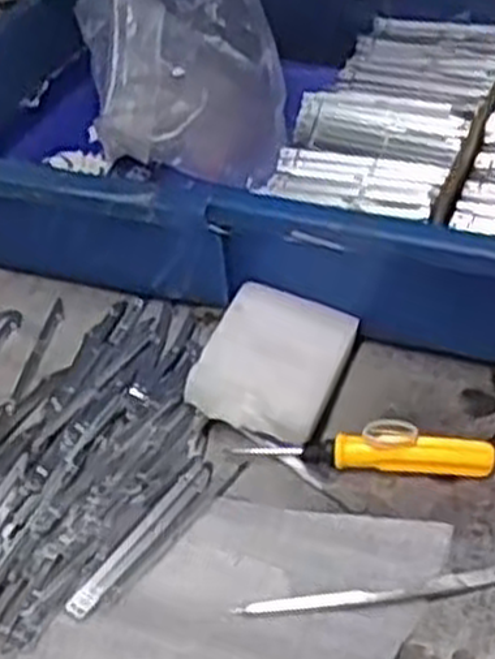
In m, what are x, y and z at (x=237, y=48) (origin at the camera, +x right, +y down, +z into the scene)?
(-0.005, -0.164, 0.634)

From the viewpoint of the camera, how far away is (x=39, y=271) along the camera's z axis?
0.566 meters

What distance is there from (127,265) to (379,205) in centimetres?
13.2

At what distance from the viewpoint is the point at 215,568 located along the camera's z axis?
41.0cm

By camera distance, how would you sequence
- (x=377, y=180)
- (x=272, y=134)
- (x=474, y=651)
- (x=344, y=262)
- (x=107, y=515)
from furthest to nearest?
(x=272, y=134) → (x=377, y=180) → (x=344, y=262) → (x=107, y=515) → (x=474, y=651)

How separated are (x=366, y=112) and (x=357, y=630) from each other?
302mm

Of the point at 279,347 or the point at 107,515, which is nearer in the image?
the point at 107,515

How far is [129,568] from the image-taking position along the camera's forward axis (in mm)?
411

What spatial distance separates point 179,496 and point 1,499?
0.073 meters

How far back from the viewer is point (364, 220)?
451 millimetres

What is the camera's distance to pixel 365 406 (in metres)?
0.481

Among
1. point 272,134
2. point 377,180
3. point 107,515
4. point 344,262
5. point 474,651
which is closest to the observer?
point 474,651

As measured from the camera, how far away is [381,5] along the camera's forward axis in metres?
0.662

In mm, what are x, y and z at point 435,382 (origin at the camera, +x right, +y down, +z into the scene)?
(90, 25, 488)

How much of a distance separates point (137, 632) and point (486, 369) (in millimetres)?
210

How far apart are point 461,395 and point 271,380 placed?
3.61 inches

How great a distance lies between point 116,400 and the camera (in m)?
0.474

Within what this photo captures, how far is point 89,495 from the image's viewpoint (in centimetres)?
43.0

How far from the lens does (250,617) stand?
1.265 ft

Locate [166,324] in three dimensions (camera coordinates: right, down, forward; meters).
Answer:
(-0.041, -0.002, 0.524)

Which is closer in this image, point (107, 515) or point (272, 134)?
point (107, 515)

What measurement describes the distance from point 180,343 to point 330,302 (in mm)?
78
